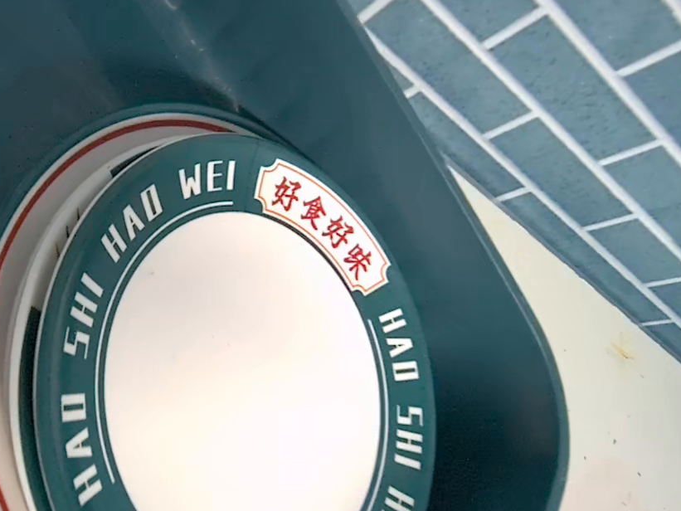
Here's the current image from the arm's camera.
Operator: If I'm looking through this camera, how far away is the point at (431, 209)?
Robot: 10.6 inches
Operator: Find the real distance, not the image one, between the point at (12, 353) and the point at (495, 230).
Robot: 13.8 inches
Operator: What depth would a depth sensor at the camera report for the point at (402, 99)?
Robot: 10.0 inches
Operator: Need depth of the point at (503, 316) from the camera.
Robot: 11.0 inches
Operator: Which sits further from the lens, the point at (12, 353) or the point at (431, 255)?
Robot: The point at (431, 255)
Operator: how far between the point at (431, 255) and the point at (431, 209)
Robot: 0.9 inches
Operator: the depth at the point at (495, 230)?
Robot: 17.0 inches
Operator: 5 inches: is the point at (445, 483) farther than that from the camera? True or false?
Robot: True
